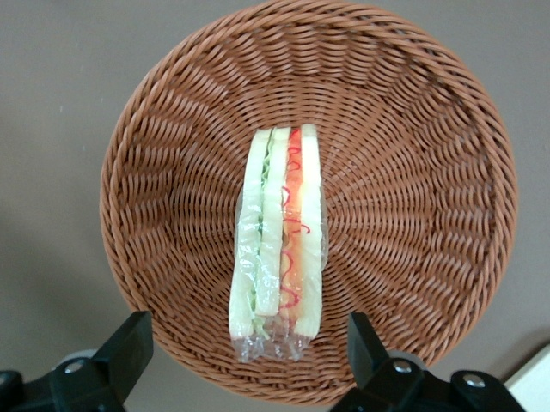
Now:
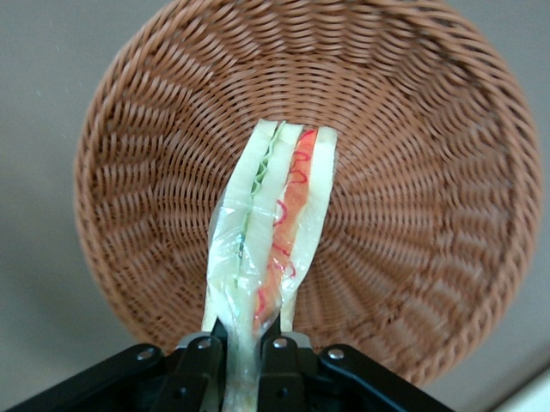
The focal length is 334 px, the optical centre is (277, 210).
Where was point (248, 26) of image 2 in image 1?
[262, 51]
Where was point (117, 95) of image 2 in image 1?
[145, 111]
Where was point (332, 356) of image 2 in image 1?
on the gripper
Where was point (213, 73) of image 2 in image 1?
[227, 92]
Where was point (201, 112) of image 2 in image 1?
[216, 126]
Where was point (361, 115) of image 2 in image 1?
[360, 129]
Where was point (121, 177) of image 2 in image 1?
[142, 185]
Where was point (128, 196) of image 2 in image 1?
[147, 203]
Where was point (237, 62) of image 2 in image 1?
[249, 82]
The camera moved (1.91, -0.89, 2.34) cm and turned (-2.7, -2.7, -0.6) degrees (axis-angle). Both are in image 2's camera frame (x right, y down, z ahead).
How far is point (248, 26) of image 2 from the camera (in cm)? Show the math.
Match in image 1: (262, 51)
Lens distortion: small
Without the rotation = (262, 51) rotated by (2.7, 2.7, 0.6) degrees = (279, 31)
Parallax in x = 279 - 248 = 31 px
Pixels from centre = 279 - 277 = 2 px
Depth = (focal length * move right - pixels from centre * move ahead) / parallax = (334 * 1.91 - 2 * 2.34) / 31 = (637.94 - 4.68) / 31 = 633.26 / 31 = 20.4 cm
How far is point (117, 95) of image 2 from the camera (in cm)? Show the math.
Match in image 1: (145, 111)
Lens distortion: small
Without the rotation = (145, 111) rotated by (2.7, 2.7, 0.6) degrees = (162, 94)
Parallax in x = 162 - 117 = 45 px
Pixels from centre = 162 - 277 = -115 px
Depth = (focal length * move right - pixels from centre * move ahead) / parallax = (334 * 1.91 - (-115) * 2.34) / 45 = (637.94 - (-269.1)) / 45 = 907.04 / 45 = 20.2 cm
